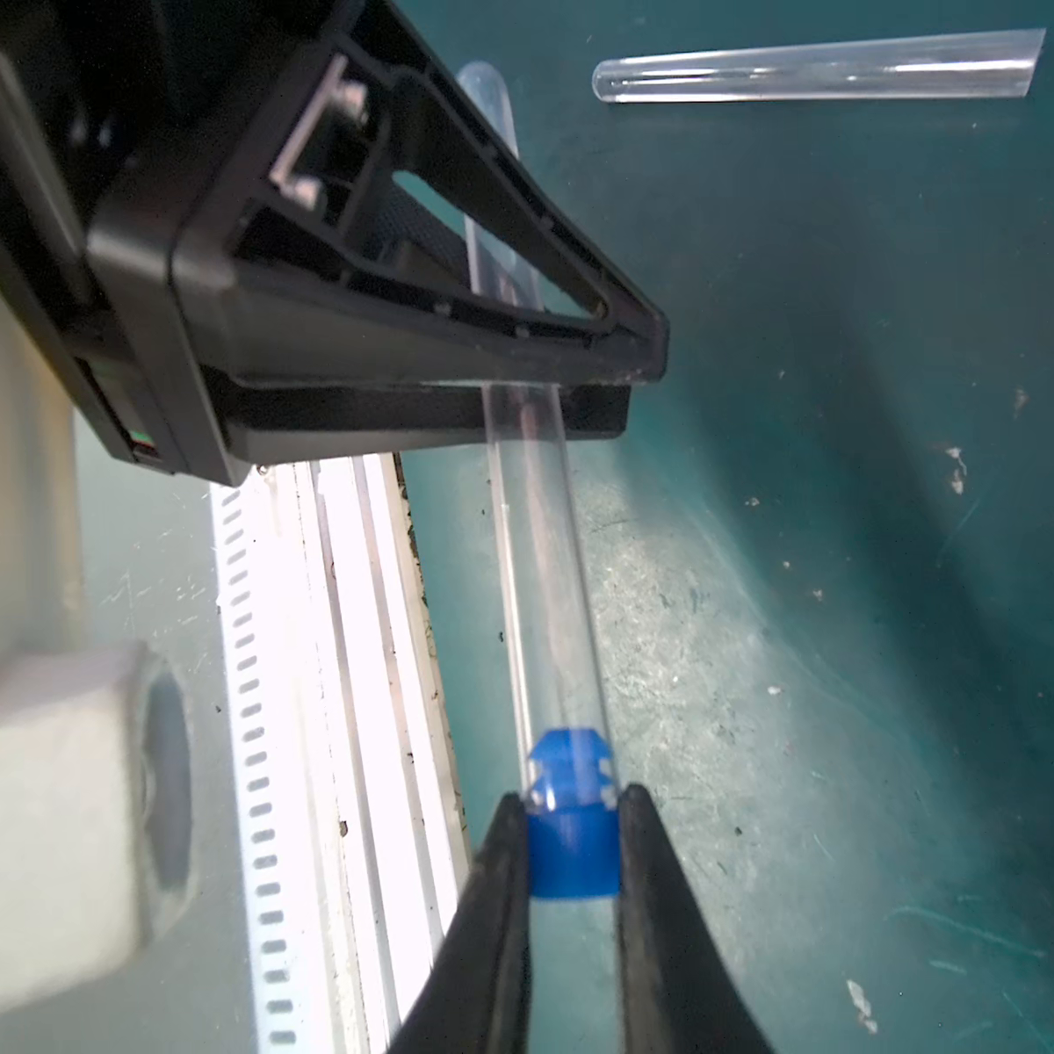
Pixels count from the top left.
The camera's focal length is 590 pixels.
1. Do you know how wide the bright blue stepped stopper located at column 572, row 849 is? [cm] Leave out the unit.
1.3
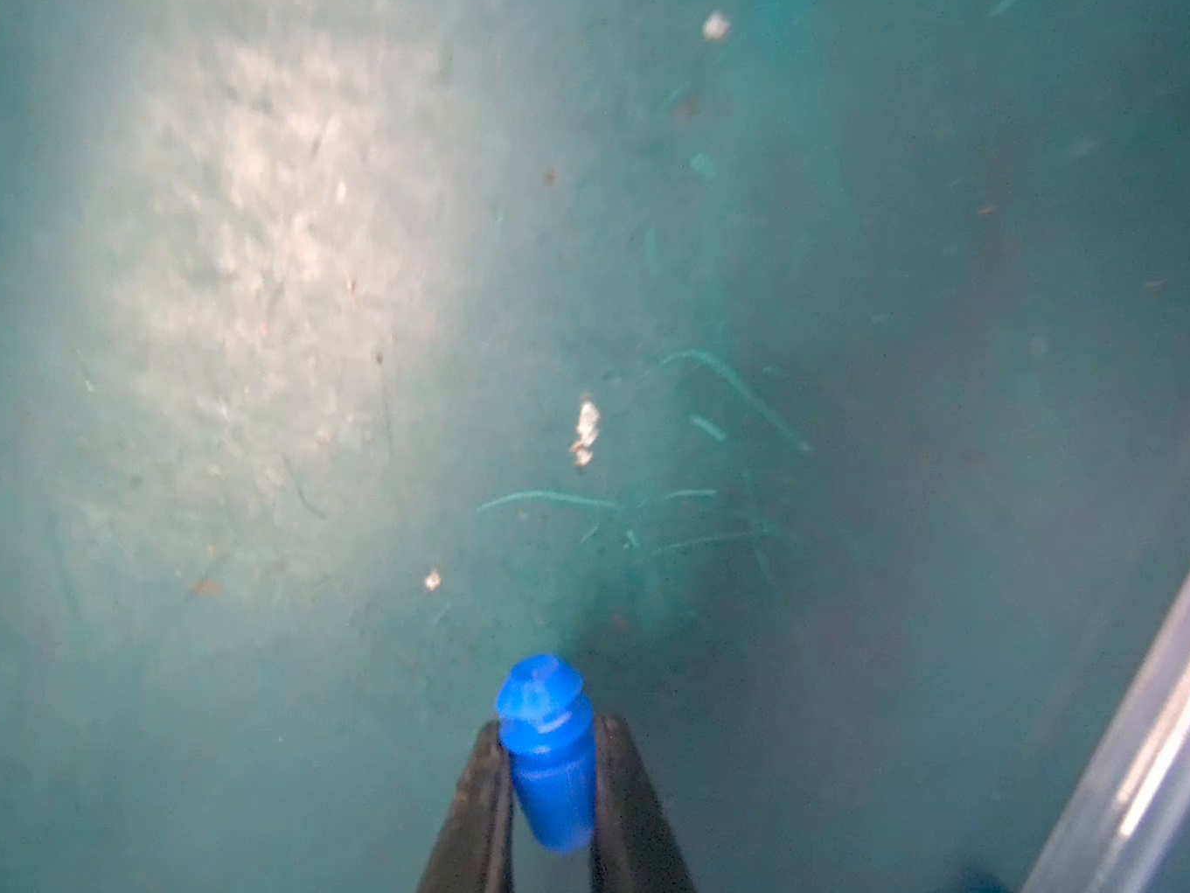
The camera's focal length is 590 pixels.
2. Do you know how wide the bright blue stopper located at column 546, row 752 is? [cm] Leave out the unit.
1.2
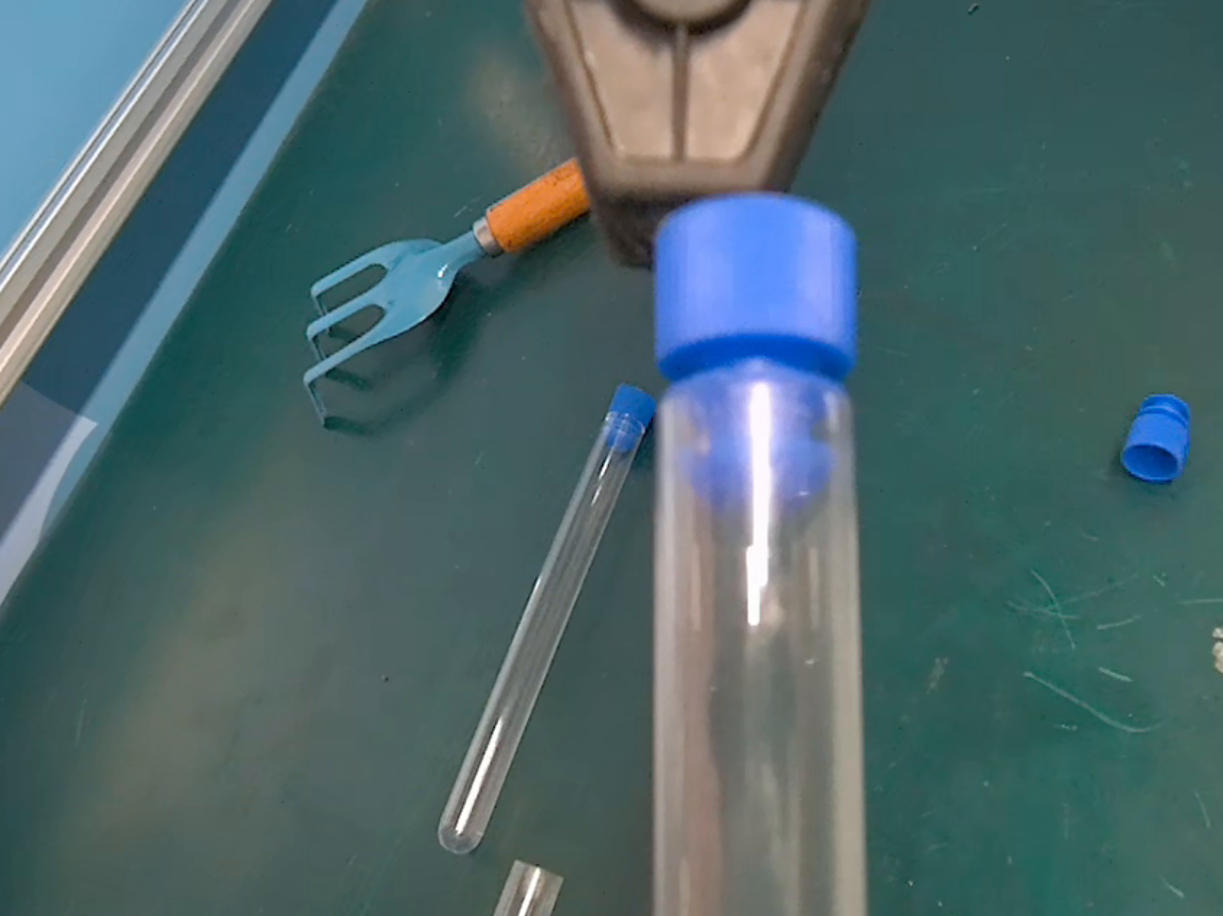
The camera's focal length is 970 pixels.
3. Do you know how wide the small bright blue plastic stopper located at column 756, row 287 is? [cm] Leave out the unit.
1.5
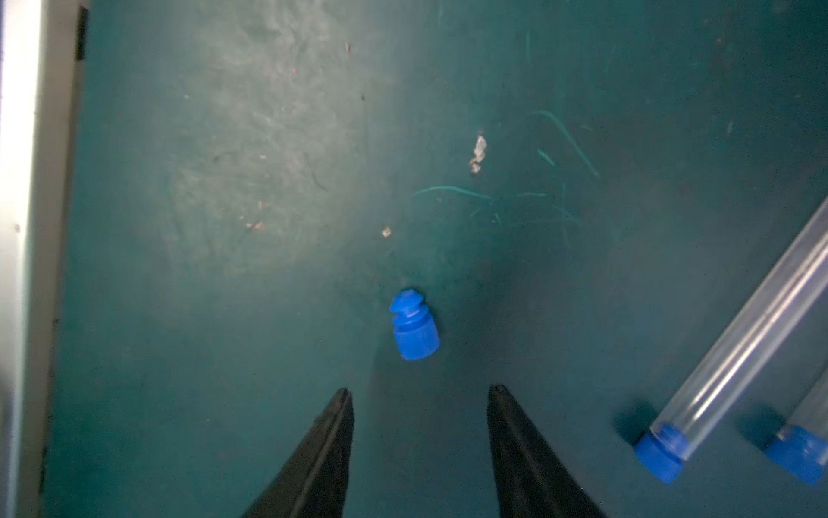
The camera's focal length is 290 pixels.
4. Do you know how wide the loose blue stopper located at column 414, row 327 is? [cm] Leave out the unit.
1.6
